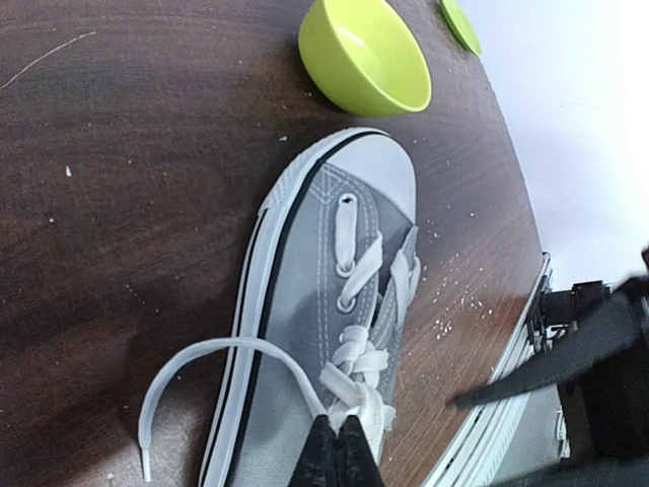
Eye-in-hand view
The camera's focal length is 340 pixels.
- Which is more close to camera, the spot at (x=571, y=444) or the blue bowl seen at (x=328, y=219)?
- blue bowl not found
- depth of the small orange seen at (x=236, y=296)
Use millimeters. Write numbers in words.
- small orange not found
